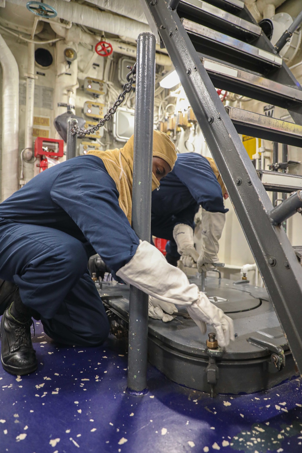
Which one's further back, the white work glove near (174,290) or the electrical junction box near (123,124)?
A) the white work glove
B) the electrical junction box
B
